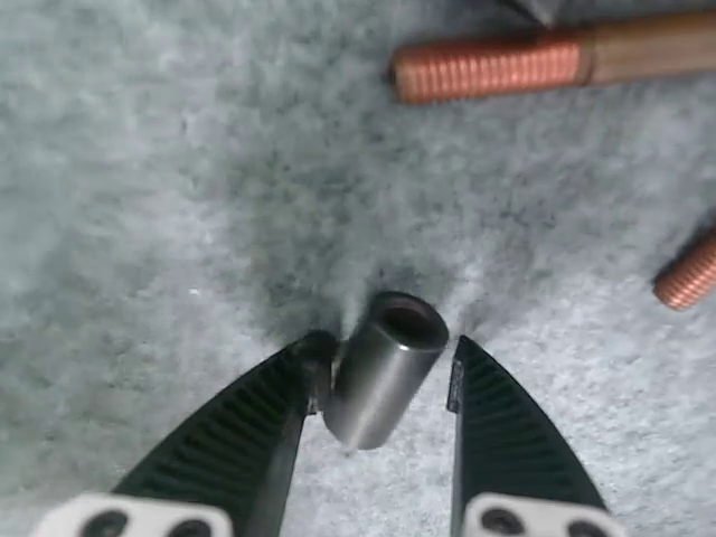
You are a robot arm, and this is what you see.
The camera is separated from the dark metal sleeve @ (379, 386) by 10.0 centimetres.
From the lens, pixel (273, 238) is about 9.9 centimetres away.
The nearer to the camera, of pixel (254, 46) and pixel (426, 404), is pixel (254, 46).
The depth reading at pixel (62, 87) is 7.7 centimetres.
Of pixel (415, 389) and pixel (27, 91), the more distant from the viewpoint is pixel (415, 389).
